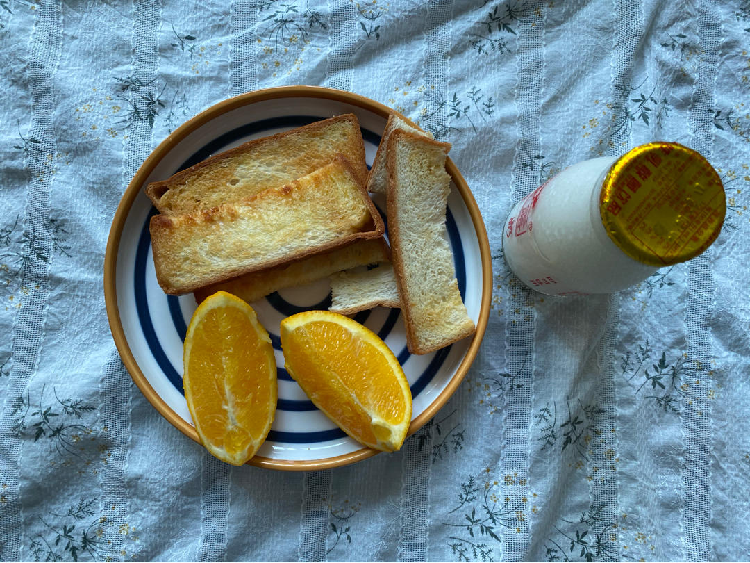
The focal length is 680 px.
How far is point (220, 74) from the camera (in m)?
0.355
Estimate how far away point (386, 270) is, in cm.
33.9
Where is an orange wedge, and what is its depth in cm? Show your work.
Location: (228, 378)
Edges: (221, 291), (237, 463)
Size in pixels = √((237 − 221)² + (463 − 291)²) = 173 px
True size ≈ 8.1 cm
Depth = focal length × true size ÷ size in pixels = 680 × 8.1 ÷ 173 = 31.8 cm
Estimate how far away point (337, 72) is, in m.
0.358
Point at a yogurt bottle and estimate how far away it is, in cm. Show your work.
Location: (615, 219)
Edges: (505, 257), (720, 184)
Size in pixels = √((720 − 505)² + (257 − 184)²) = 227 px
True size ≈ 9.0 cm
Depth = focal length × true size ÷ size in pixels = 680 × 9.0 ÷ 227 = 27.0 cm
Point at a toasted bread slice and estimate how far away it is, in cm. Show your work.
Location: (262, 230)
Edges: (155, 263), (368, 198)
Size in pixels = √((368 − 155)² + (263 − 198)²) = 223 px
True size ≈ 10.7 cm
Depth = focal length × true size ÷ size in pixels = 680 × 10.7 ÷ 223 = 32.6 cm
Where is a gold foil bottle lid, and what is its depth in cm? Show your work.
Location: (662, 204)
Edges: (601, 191), (723, 215)
Size in pixels = √((723 − 601)² + (215 − 191)²) = 124 px
True size ≈ 4.9 cm
Depth = focal length × true size ÷ size in pixels = 680 × 4.9 ÷ 124 = 26.9 cm
